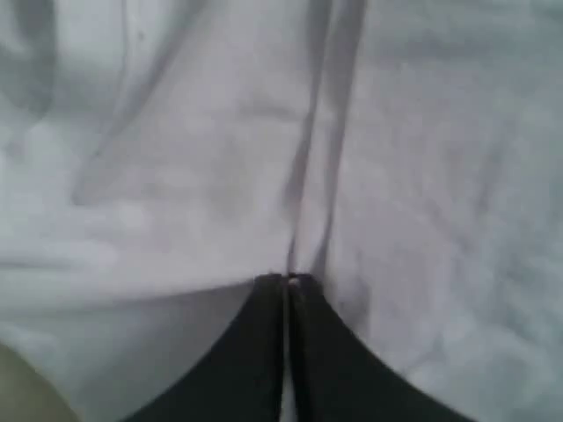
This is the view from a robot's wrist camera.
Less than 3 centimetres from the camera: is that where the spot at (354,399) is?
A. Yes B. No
B.

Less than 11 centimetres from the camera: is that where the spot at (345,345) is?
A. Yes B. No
A.

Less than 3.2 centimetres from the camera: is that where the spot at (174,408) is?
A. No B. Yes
A.

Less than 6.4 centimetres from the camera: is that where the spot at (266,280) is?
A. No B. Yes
A.

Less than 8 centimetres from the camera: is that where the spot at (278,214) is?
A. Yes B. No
B.

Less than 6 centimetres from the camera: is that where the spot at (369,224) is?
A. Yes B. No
B.

